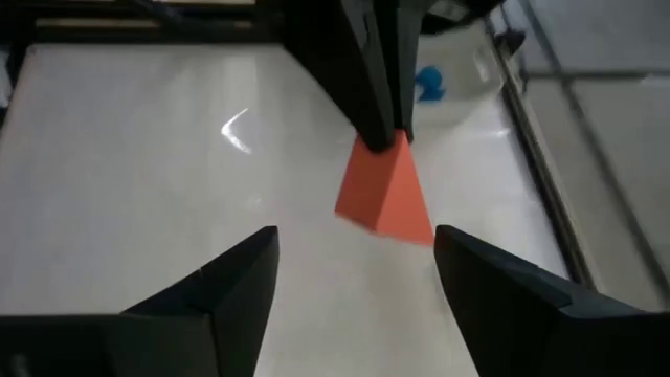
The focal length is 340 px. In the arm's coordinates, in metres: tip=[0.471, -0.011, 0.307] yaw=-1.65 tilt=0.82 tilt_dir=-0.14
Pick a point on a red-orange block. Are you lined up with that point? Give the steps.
Red-orange block: at (380, 200)
Spot straight below the gripper: (322, 323)
Error right in the picture ≈ 0.009 m
Error up in the picture ≈ 0.023 m
Picture right, in the arm's axes = (cos(yaw), sin(yaw)) = (cos(-1.65), sin(-1.65)) = (-0.079, -0.997)
Picture up, in the arm's axes = (-sin(yaw), cos(yaw)) = (0.997, -0.079)
Move = error right × picture right + error up × picture up = 0.009 × (-0.079, -0.997) + 0.023 × (0.997, -0.079) = (0.022, -0.011) m
New position = tip + move = (0.471, -0.011) + (0.022, -0.011) = (0.493, -0.022) m
Distance to move = √(0.022² + (-0.011)²) = 0.025 m
Lined up (within 0.02 m)? 0.025 ≥ 0.02, so no
